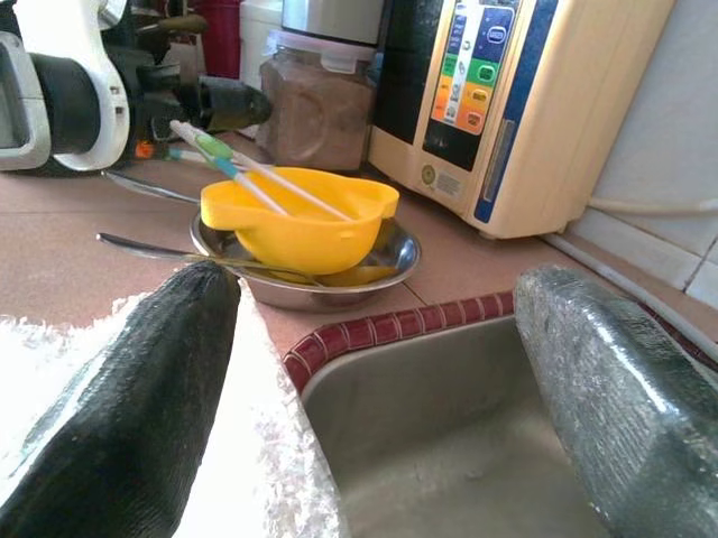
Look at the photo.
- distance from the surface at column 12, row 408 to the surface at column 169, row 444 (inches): 6
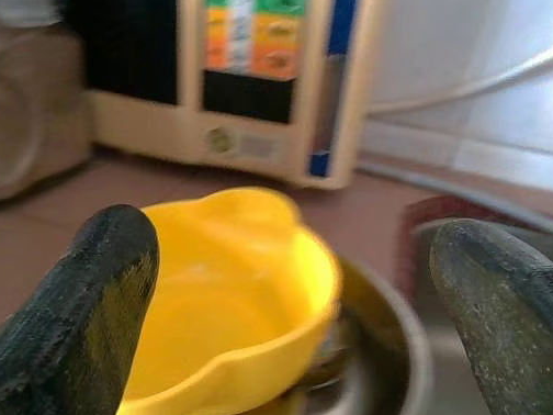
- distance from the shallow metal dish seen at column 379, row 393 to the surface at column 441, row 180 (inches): 12
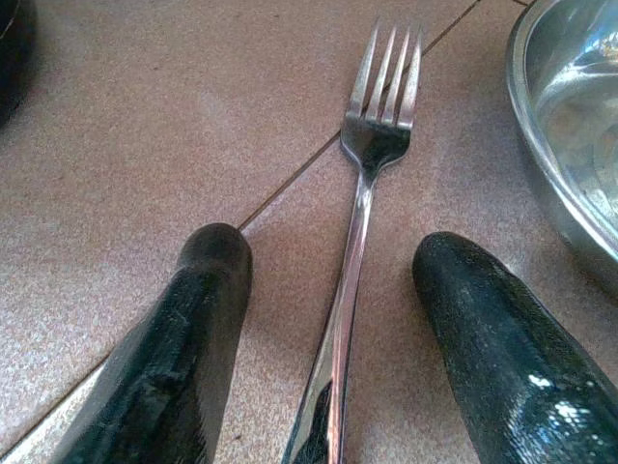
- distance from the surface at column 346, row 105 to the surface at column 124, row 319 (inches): 4
